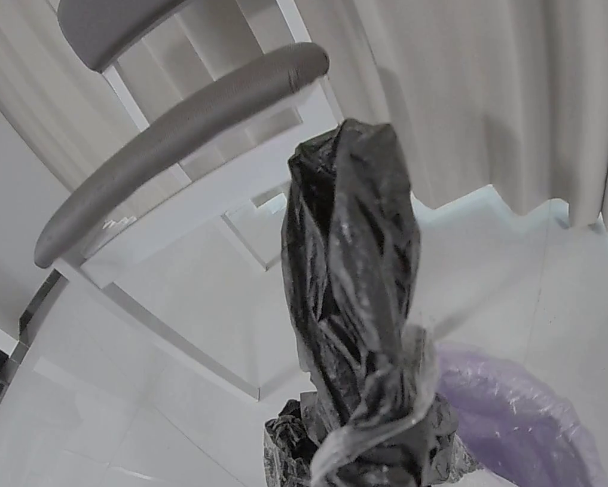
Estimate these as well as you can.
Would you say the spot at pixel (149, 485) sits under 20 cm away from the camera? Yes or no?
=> no
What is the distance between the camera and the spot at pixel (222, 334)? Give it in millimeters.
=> 747 mm
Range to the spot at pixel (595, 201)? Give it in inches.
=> 16.1 in
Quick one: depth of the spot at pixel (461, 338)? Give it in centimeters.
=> 44.1 cm
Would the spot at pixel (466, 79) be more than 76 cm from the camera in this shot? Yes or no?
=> no
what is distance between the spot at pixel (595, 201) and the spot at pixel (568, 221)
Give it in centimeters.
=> 9.9 cm
